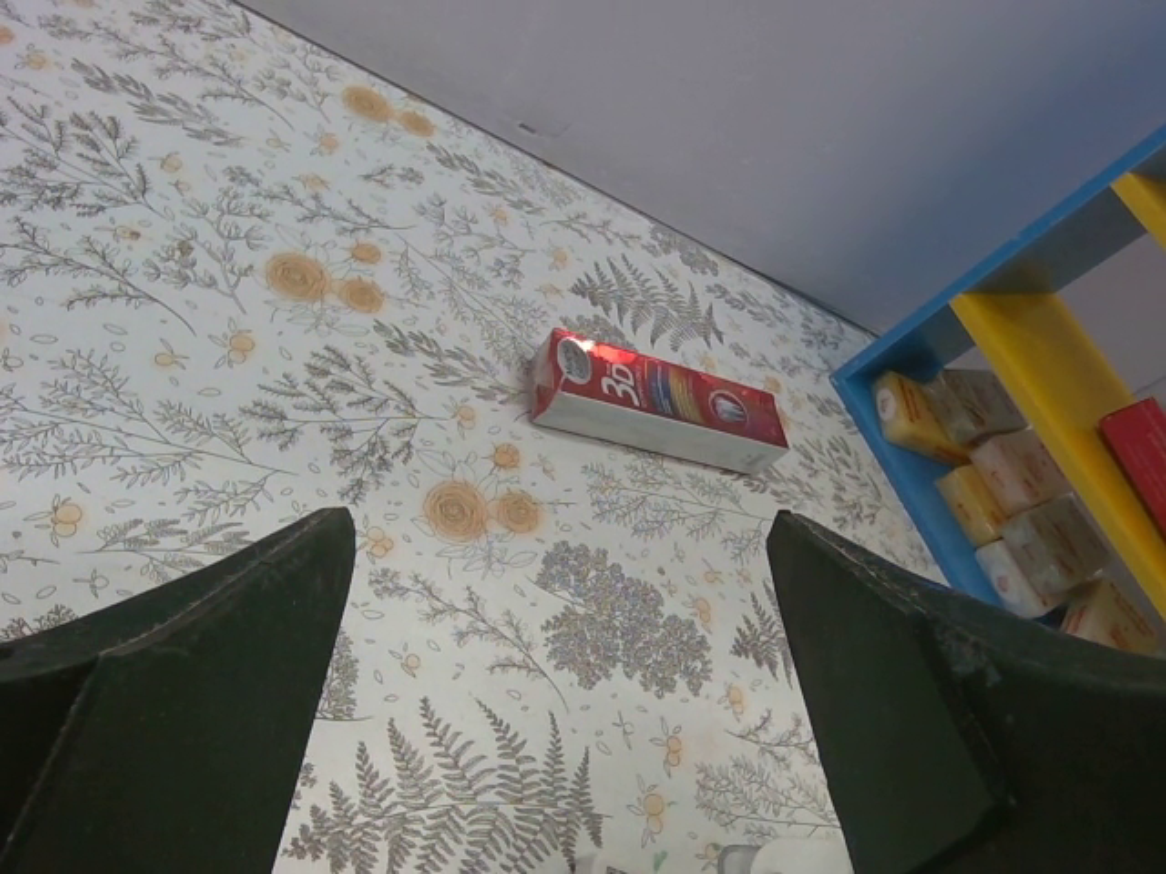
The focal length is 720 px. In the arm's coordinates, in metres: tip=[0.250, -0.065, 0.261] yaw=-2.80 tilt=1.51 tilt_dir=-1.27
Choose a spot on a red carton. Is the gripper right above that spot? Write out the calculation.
Red carton: pixel (596, 390)
Where the gripper would land: (299, 754)
Gap right in the image ≈ 0.133 m
Gap up in the image ≈ 0.234 m
Image right, in the arm's axes = (cos(yaw), sin(yaw)) = (cos(-2.80), sin(-2.80)) = (-0.942, -0.335)
Image up, in the arm's axes = (-sin(yaw), cos(yaw)) = (0.335, -0.942)
Move = gap right × image right + gap up × image up = 0.133 × (-0.942, -0.335) + 0.234 × (0.335, -0.942) = (-0.047, -0.265) m
Goal = tip + move = (0.250, -0.065) + (-0.047, -0.265) = (0.203, -0.330) m
Distance to move = √((-0.047)² + (-0.265)²) = 0.269 m
Lined up (within 0.02 m)? 0.269 ≥ 0.02, so no
